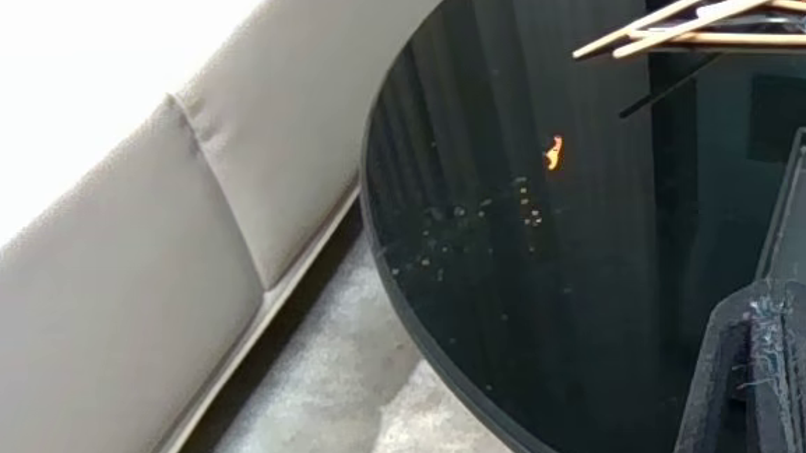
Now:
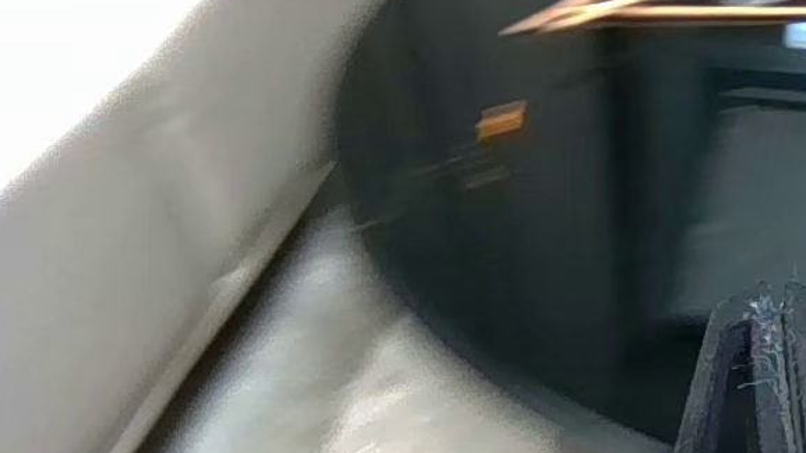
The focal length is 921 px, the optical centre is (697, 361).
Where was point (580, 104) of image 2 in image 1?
[631, 139]
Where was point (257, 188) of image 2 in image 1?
[300, 204]
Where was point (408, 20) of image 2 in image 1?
[456, 43]
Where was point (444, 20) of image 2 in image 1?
[493, 44]
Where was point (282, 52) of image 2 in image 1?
[330, 66]
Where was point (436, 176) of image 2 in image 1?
[479, 216]
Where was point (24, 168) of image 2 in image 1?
[64, 191]
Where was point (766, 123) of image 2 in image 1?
out of view
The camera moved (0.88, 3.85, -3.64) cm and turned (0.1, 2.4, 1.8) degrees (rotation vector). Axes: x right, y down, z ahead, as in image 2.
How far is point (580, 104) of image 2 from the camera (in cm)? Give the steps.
Match in image 1: (631, 139)
Lens distortion: small
Corrected for the turn = (631, 139) rotated by (-0.1, -2.4, -1.8) degrees = (585, 143)
Disparity in y = 143 − 104 = 39 px
Pixels from centre = 143 − 361 = -218 px
Depth = (focal length × move down − pixels from centre × move ahead) / disparity = (921 × 3.85 − (-218) × (-3.64)) / 39 = (3545.85 − 793.52) / 39 = 2752.33 / 39 = 70.6 cm
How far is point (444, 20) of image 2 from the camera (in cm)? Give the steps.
Match in image 1: (493, 44)
Lens distortion: small
Corrected for the turn = (493, 44) rotated by (-0.1, -2.4, -1.8) degrees = (442, 50)
Disparity in y = 50 − 20 = 30 px
Pixels from centre = 50 − 361 = -311 px
Depth = (focal length × move down − pixels from centre × move ahead) / disparity = (921 × 3.85 − (-311) × (-3.64)) / 30 = (3545.85 − 1132.04) / 30 = 2413.81 / 30 = 80.5 cm
